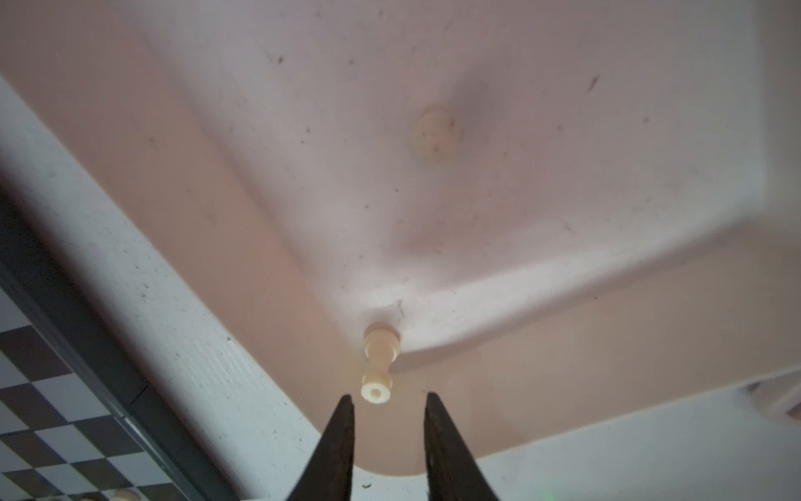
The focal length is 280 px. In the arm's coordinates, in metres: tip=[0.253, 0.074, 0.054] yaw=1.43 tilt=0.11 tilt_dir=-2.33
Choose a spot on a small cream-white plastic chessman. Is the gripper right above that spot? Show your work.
Small cream-white plastic chessman: at (382, 343)
Going straight down, the gripper lands at: (391, 328)
Error right in the image ≈ -0.004 m
Error up in the image ≈ -0.005 m
Image right, in the arm's axes = (cos(yaw), sin(yaw)) = (cos(1.43), sin(1.43)) = (0.140, 0.990)
Image up, in the arm's axes = (-sin(yaw), cos(yaw)) = (-0.990, 0.140)
Move = error right × image right + error up × image up = -0.004 × (0.140, 0.990) + (-0.005) × (-0.990, 0.140) = (0.004, -0.005) m
New position = tip + move = (0.253, 0.074) + (0.004, -0.005) = (0.257, 0.069) m
Length of the move = √(0.004² + (-0.005)²) = 0.006 m
Lined up (within 0.02 m)? 0.006 < 0.02, so yes
